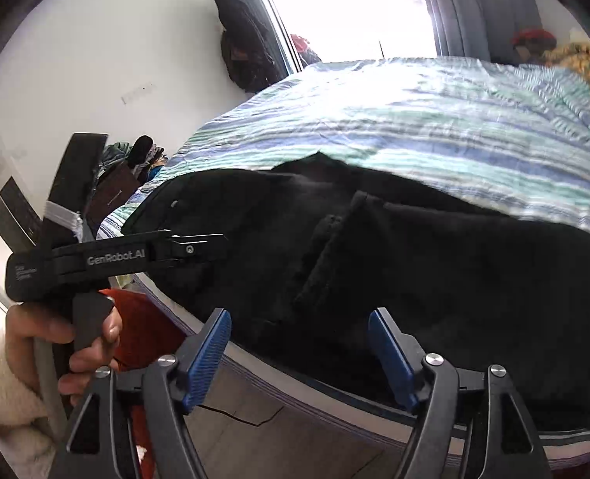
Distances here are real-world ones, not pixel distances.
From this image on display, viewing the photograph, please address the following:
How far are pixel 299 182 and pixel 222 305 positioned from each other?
6.37 inches

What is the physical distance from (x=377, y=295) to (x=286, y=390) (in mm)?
92

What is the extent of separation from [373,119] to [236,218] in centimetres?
34.0

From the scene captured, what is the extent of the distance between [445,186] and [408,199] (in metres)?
0.056

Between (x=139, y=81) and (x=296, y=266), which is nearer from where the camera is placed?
(x=296, y=266)

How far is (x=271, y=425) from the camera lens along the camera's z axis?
496 millimetres

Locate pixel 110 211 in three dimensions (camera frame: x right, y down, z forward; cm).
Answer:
(-114.6, -18.4, 115.4)

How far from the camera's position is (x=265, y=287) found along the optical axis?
0.194m

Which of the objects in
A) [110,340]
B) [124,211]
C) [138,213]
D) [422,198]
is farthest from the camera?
[124,211]

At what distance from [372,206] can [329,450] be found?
1.913ft

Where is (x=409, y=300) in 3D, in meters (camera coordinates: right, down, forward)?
(0.078, 0.042, 0.146)

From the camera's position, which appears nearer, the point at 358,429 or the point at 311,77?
the point at 358,429

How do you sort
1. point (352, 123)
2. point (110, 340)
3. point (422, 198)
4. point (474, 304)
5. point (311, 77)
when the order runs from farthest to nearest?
1. point (311, 77)
2. point (352, 123)
3. point (422, 198)
4. point (474, 304)
5. point (110, 340)

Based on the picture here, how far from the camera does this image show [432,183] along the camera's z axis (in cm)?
23.1

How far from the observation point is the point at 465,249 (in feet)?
0.506

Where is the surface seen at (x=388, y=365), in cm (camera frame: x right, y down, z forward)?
(3.6, 4.8, 7.7)

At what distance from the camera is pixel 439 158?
0.265 m

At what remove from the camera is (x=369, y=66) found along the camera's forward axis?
1065mm

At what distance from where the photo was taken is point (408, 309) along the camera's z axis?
5.58 inches

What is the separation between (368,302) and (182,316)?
18.1 centimetres

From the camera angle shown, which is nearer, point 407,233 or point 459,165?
point 407,233

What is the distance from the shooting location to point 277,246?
224mm

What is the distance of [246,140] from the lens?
53.6 centimetres
